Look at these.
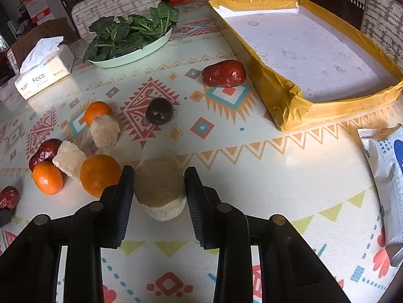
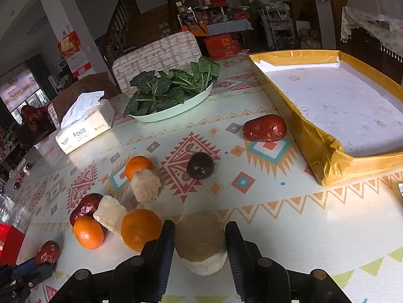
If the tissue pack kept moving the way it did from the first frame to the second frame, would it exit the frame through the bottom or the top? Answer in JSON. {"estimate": "the bottom"}
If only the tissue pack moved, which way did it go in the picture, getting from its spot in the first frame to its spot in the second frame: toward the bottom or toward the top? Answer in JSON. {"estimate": "toward the bottom"}
